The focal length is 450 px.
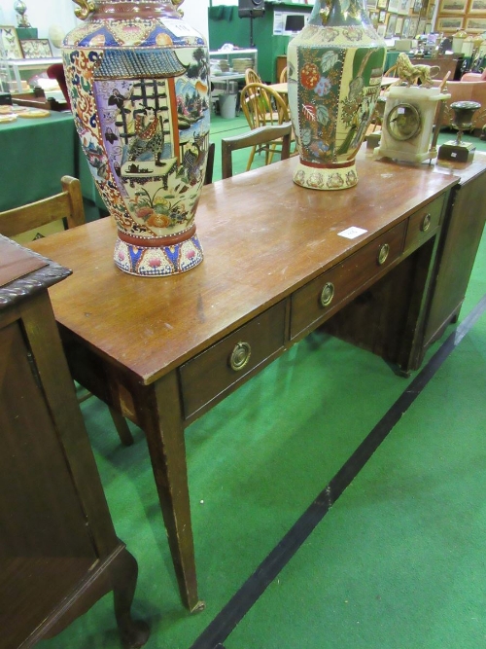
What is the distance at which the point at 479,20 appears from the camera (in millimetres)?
8195

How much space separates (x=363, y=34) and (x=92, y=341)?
85cm

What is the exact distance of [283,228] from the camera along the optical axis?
911 millimetres

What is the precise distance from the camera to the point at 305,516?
1103 mm

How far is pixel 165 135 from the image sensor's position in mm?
583

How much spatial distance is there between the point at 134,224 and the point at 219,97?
19.7 ft

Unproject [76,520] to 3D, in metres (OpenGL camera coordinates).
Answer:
(-0.23, -0.27, -0.62)

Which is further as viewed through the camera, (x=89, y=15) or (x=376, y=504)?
(x=376, y=504)

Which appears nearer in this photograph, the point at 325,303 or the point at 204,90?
the point at 204,90

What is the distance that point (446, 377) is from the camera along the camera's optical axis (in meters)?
1.55

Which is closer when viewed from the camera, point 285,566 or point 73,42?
point 73,42

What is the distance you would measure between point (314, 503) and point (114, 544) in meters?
0.58

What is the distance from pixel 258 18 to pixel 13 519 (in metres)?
7.59

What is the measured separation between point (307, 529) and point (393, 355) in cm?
74

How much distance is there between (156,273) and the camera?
730 mm

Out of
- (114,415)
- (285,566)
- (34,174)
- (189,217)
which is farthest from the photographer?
(34,174)

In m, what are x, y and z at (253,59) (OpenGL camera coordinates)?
(0.14, 3.75, -6.41)

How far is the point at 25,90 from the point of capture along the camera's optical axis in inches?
136

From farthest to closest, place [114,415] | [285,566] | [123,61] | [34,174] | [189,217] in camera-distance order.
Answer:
[34,174] > [114,415] > [285,566] > [189,217] > [123,61]

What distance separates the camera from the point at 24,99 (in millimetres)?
2812

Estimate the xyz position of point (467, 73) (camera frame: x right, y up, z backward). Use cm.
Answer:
(285, 319, -576)

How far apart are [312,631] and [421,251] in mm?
997

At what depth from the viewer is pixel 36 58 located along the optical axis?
4.41 meters
